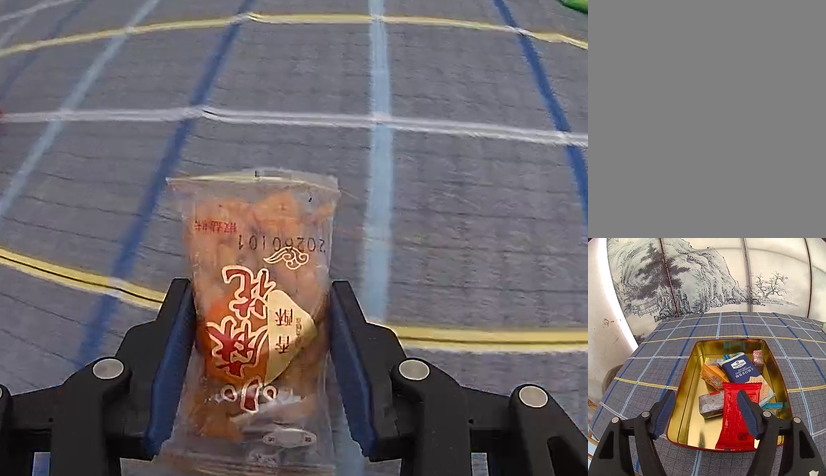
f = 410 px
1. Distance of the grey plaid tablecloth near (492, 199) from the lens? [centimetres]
The distance from the camera to the grey plaid tablecloth near (492, 199) comes out to 16.6 centimeters.
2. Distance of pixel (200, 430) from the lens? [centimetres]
The distance from the camera to pixel (200, 430) comes out to 10.1 centimeters.
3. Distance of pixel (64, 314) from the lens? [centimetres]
The distance from the camera to pixel (64, 314) comes out to 15.8 centimeters.
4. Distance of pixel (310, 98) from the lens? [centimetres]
The distance from the camera to pixel (310, 98) comes out to 21.5 centimeters.
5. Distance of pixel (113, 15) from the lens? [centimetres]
The distance from the camera to pixel (113, 15) comes out to 32.3 centimeters.
